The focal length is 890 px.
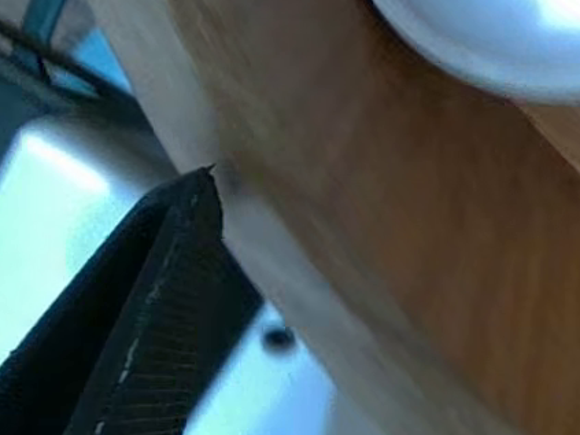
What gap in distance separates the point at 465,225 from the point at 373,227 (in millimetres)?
31

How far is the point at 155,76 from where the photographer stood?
0.125 metres

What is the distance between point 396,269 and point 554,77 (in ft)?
0.151

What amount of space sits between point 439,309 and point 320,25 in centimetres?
5.1

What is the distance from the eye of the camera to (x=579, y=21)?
147 millimetres

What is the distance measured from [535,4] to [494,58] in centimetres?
1.3

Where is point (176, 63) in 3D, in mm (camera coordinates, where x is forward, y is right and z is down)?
(123, -15, -21)

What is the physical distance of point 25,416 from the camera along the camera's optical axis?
86mm

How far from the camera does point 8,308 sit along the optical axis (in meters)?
0.266

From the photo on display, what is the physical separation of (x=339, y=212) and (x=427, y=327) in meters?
0.024

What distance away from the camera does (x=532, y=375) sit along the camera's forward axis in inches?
6.13

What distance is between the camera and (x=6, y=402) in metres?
0.085

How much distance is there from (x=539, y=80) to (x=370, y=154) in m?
0.034

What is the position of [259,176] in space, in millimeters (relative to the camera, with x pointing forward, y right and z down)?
(129, -4, -6)

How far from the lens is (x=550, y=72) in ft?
0.505

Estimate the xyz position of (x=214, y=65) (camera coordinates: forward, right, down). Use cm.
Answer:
(12.3, -1.0, -2.1)

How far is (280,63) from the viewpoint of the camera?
0.133 meters

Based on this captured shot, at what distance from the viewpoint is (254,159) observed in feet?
0.422
